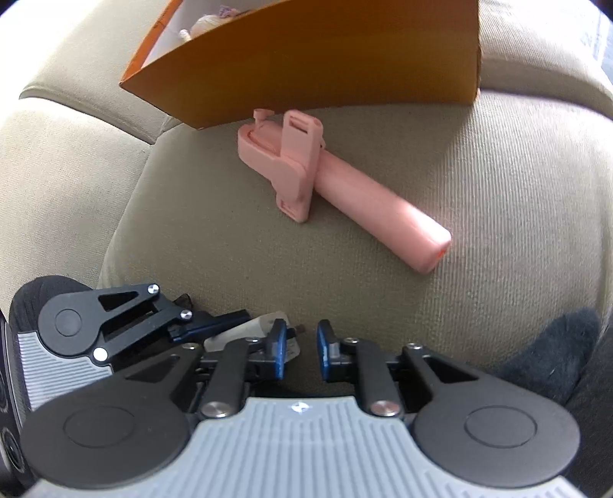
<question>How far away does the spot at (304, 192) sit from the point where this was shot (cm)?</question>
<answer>18 cm.</answer>
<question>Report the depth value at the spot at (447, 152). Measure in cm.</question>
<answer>17 cm.</answer>
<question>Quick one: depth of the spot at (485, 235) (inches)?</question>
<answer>6 in.</answer>
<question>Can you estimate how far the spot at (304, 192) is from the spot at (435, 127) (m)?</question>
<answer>0.11 m.</answer>
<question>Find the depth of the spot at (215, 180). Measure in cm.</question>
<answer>27 cm.</answer>
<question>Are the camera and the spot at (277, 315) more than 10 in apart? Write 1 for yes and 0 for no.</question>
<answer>0</answer>
